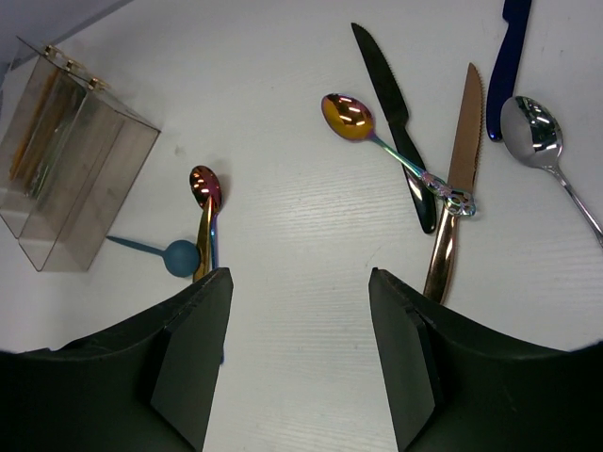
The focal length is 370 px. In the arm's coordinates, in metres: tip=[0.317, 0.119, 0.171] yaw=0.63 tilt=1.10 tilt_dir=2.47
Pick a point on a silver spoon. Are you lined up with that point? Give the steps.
Silver spoon: at (532, 137)
Going straight down, the gripper lands at: (403, 282)
Offset right in the image ≈ 0.099 m
Offset up in the image ≈ 0.097 m
Image right, in the arm's axes = (cos(yaw), sin(yaw)) = (cos(0.63), sin(0.63)) = (0.808, 0.589)
Image up, in the arm's axes = (-sin(yaw), cos(yaw)) = (-0.589, 0.808)
Move = offset right * image right + offset up * image up = 0.099 * (0.808, 0.589) + 0.097 * (-0.589, 0.808) = (0.023, 0.137) m
New position = tip + move = (0.317, 0.119) + (0.023, 0.137) = (0.340, 0.256) m
Length of the move = sqrt(0.023^2 + 0.137^2) = 0.139 m
Lined up (within 0.02 m)? 0.139 >= 0.02, so no
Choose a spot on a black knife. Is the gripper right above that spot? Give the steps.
Black knife: at (503, 85)
Going straight down, the gripper lands at: (403, 282)
Offset right in the image ≈ 0.086 m
Offset up in the image ≈ 0.145 m
Image right, in the arm's axes = (cos(yaw), sin(yaw)) = (cos(0.63), sin(0.63)) = (0.808, 0.589)
Image up, in the arm's axes = (-sin(yaw), cos(yaw)) = (-0.589, 0.808)
Move = offset right * image right + offset up * image up = 0.086 * (0.808, 0.589) + 0.145 * (-0.589, 0.808) = (-0.016, 0.168) m
New position = tip + move = (0.317, 0.119) + (-0.016, 0.168) = (0.301, 0.287) m
Length of the move = sqrt((-0.016)^2 + 0.168^2) = 0.169 m
Lined up (within 0.02 m)? 0.169 >= 0.02, so no
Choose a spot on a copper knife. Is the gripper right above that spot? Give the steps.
Copper knife: at (467, 140)
Going straight down, the gripper lands at: (403, 282)
Offset right in the image ≈ 0.057 m
Offset up in the image ≈ 0.107 m
Image right, in the arm's axes = (cos(yaw), sin(yaw)) = (cos(0.63), sin(0.63)) = (0.808, 0.589)
Image up, in the arm's axes = (-sin(yaw), cos(yaw)) = (-0.589, 0.808)
Move = offset right * image right + offset up * image up = 0.057 * (0.808, 0.589) + 0.107 * (-0.589, 0.808) = (-0.017, 0.120) m
New position = tip + move = (0.317, 0.119) + (-0.017, 0.120) = (0.300, 0.239) m
Length of the move = sqrt((-0.017)^2 + 0.120^2) = 0.121 m
Lined up (within 0.02 m)? 0.121 >= 0.02, so no
